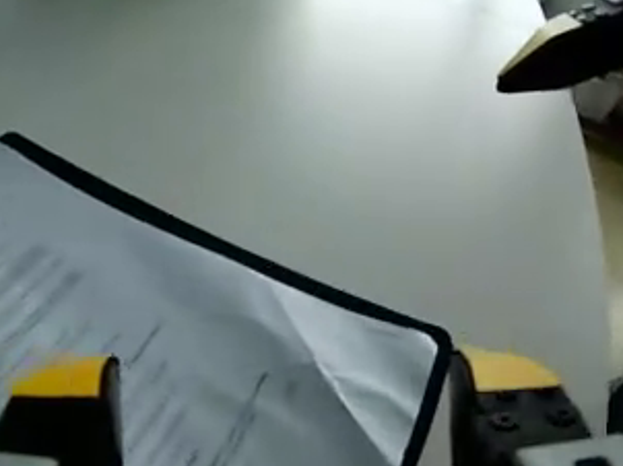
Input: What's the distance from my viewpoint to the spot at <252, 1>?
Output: That's 17.6 inches.
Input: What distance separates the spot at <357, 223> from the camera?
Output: Estimated at 9.6 inches.
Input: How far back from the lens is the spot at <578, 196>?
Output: The spot at <578, 196> sits about 11.1 inches away.
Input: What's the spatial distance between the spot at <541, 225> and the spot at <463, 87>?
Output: ~6.5 inches
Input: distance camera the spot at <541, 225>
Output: Estimated at 10.2 inches.
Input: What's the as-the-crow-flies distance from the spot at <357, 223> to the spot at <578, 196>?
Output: Straight line: 7.0 inches.
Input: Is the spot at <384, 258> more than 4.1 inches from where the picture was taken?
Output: yep
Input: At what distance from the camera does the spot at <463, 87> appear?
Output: The camera is 14.3 inches from the spot at <463, 87>.
